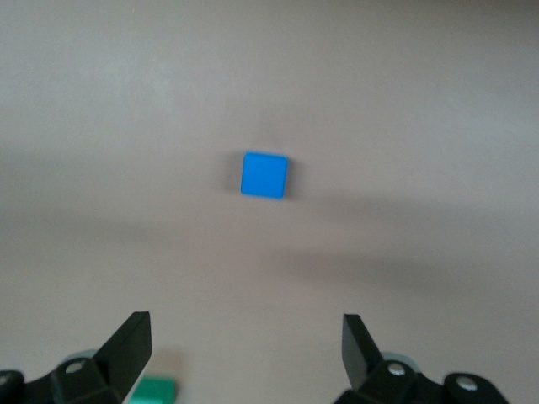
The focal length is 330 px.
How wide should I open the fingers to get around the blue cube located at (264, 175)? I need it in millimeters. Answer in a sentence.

In reality, the blue cube located at (264, 175) is 50 mm wide.

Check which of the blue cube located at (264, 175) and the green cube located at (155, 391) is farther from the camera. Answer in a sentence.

Given the blue cube located at (264, 175) and the green cube located at (155, 391), the farther one from the lens is the green cube.

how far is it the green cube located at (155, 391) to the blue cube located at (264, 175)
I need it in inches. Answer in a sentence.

The distance separating the green cube located at (155, 391) and the blue cube located at (264, 175) is roughly 14.3 in.

